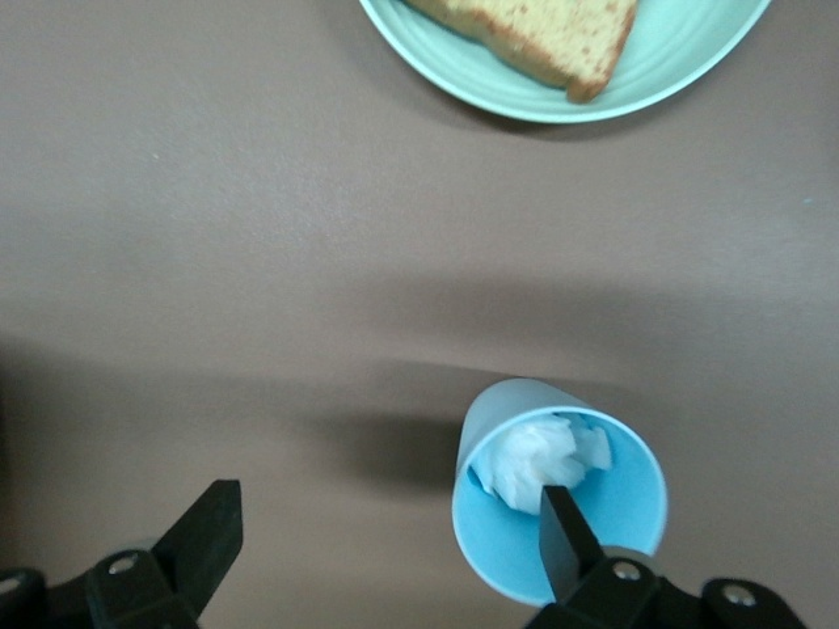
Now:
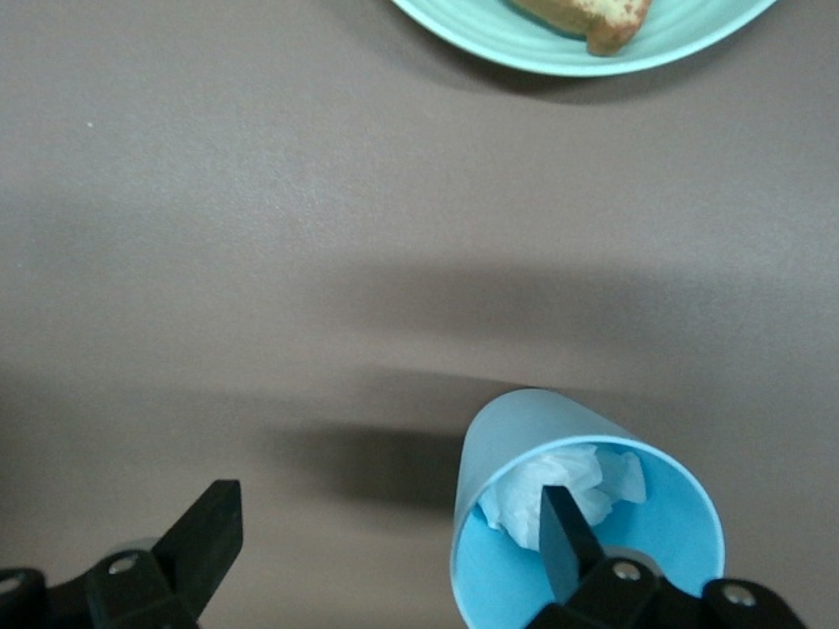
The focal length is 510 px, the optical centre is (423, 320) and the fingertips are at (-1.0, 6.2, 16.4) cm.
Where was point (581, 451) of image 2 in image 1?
[556, 423]
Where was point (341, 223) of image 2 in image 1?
[362, 238]
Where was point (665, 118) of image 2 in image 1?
[632, 154]
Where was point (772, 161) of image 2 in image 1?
[722, 189]
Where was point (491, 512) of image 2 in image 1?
[485, 477]
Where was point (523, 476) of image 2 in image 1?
[511, 445]
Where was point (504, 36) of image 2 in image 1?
[498, 86]
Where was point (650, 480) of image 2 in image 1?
[615, 449]
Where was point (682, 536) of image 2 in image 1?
[638, 497]
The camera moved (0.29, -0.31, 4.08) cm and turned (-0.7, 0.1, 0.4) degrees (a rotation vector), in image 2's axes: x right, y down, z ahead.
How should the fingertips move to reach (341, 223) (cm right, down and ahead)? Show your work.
In image 1: (362, 238)
Lens distortion: small
With the camera's turn undone = (362, 238) rotated by (0.7, -0.1, -0.4) degrees = (360, 232)
Parallax in x = 360 - 341 = 19 px
Pixels from centre = 360 - 423 = -63 px
Depth = (focal length × move right - pixels from centre × move ahead) / parallax = (510 × 0.29 - (-63) × 4.08) / 19 = (147.9 - (-257.04)) / 19 = 404.94 / 19 = 21.3 cm
Right of the camera = (x - centre x) × depth / focal length = (341 - 423) × 21.3 / 510 = -3.4 cm
Down from the camera = (y - centre y) × depth / focal length = (223 - 320) × 21.3 / 510 = -4.1 cm
From the fingertips = (right, down, depth) - fingertips = (-3.4, -4.1, 21.3) - (-1.0, 6.2, 16.4) = (-2.4, -10.3, 4.9) cm
Between the fingers? no
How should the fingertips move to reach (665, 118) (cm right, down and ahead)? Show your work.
In image 1: (632, 154)
Lens distortion: small
With the camera's turn undone = (632, 154) rotated by (0.7, -0.1, -0.4) degrees = (631, 146)
Parallax in x = 631 - 665 = -34 px
Pixels from centre = 631 - 423 = 208 px
Depth = (focal length × move right - pixels from centre × move ahead) / parallax = (510 × 0.29 - 208 × 4.08) / (-34) = (147.9 - 848.64) / (-34) = -700.74 / (-34) = 20.6 cm
Right of the camera = (x - centre x) × depth / focal length = (665 - 423) × 20.6 / 510 = 9.8 cm
Down from the camera = (y - centre y) × depth / focal length = (118 - 320) × 20.6 / 510 = -8.2 cm
From the fingertips = (right, down, depth) - fingertips = (9.8, -8.2, 20.6) - (-1.0, 6.2, 16.4) = (10.8, -14.4, 4.2) cm
Between the fingers? no
